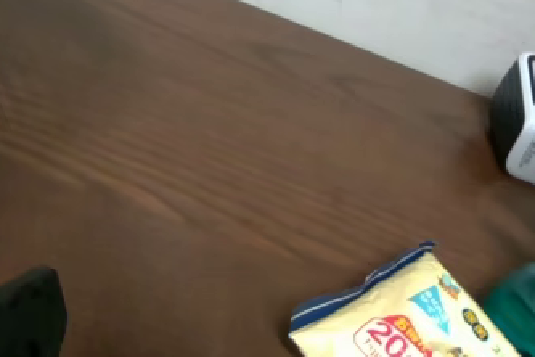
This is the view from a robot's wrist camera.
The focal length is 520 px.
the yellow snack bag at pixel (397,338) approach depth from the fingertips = 11 cm.
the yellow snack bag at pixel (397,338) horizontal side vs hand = Right.
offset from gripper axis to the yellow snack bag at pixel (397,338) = Right: 5 cm; down: 14 cm.
